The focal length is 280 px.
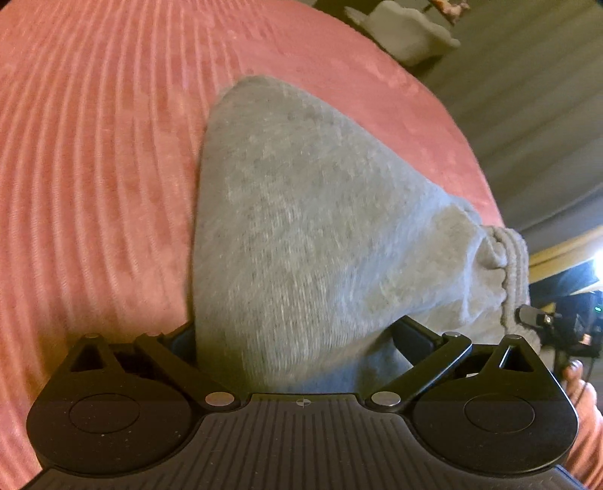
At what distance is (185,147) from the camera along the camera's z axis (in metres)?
0.15

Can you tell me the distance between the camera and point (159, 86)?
5.88 inches

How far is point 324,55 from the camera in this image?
12.49 inches

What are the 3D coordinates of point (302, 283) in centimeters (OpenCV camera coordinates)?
(0.1, 1.3, 11.0)

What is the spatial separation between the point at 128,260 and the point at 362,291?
106 mm

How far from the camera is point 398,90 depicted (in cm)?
42.5

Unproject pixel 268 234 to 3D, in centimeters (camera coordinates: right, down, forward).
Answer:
(-1.3, -0.7, 11.7)

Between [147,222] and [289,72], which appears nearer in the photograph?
[147,222]

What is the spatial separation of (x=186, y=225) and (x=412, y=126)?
382mm

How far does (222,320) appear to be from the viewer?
10.6cm

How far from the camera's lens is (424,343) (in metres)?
0.10

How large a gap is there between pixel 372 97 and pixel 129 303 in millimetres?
378

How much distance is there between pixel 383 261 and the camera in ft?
0.43

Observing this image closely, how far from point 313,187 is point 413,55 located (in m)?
1.63

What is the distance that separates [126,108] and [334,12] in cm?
164.9

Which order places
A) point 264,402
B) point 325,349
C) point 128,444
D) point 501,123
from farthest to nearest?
point 501,123
point 325,349
point 264,402
point 128,444

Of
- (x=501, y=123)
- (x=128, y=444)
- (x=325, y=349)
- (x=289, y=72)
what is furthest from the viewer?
(x=501, y=123)

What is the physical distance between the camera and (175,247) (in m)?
0.13

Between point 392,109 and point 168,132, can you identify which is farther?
point 392,109

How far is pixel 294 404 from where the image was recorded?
0.06 meters

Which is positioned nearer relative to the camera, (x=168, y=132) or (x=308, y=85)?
(x=168, y=132)

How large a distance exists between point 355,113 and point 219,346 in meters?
0.29

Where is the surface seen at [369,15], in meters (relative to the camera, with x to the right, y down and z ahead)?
(0.362, -1.244, 1.073)
